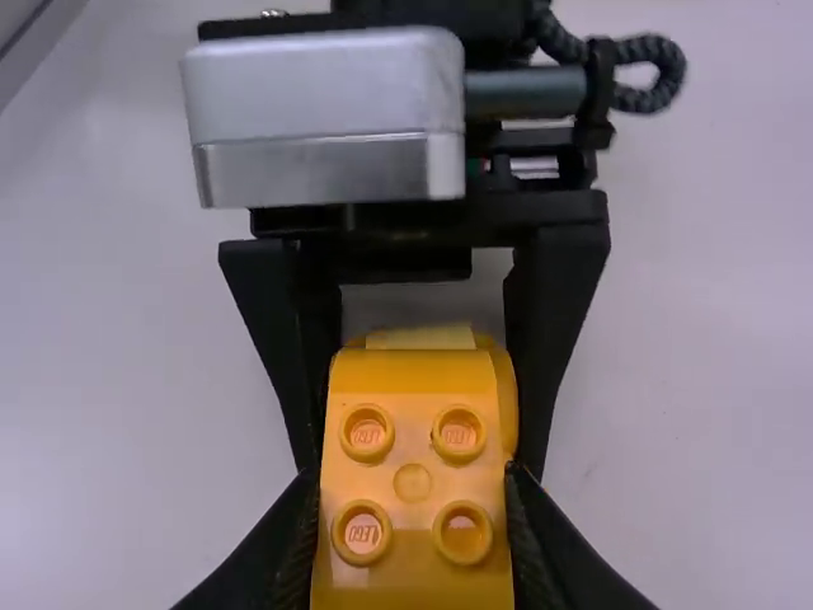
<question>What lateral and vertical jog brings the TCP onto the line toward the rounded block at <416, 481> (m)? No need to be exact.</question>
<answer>In the plane perpendicular to the gripper's axis, the tool must move to align with the rounded block at <416, 481> by 0.00 metres right and 0.01 metres up.</answer>
